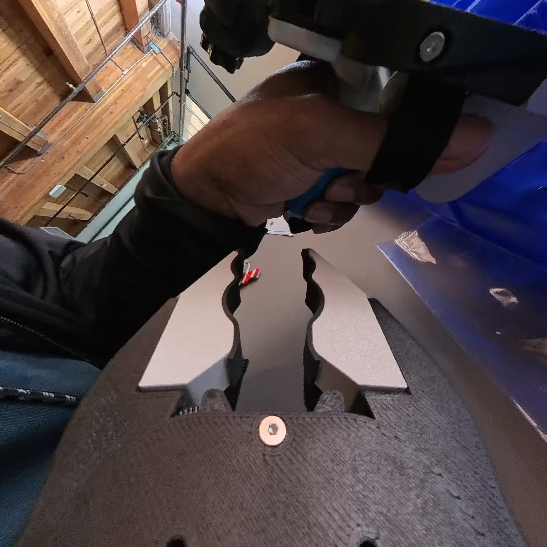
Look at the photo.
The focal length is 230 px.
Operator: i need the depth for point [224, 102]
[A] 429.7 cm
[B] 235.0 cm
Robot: A
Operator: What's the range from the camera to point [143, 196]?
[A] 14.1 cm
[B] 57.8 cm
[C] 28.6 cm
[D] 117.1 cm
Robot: A
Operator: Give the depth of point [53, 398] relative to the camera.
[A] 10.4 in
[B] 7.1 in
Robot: B
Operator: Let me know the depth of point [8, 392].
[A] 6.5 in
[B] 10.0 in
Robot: A
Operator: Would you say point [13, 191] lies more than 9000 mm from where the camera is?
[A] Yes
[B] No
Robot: B
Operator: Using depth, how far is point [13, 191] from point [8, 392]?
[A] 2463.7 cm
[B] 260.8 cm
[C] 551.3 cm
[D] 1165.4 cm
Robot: C
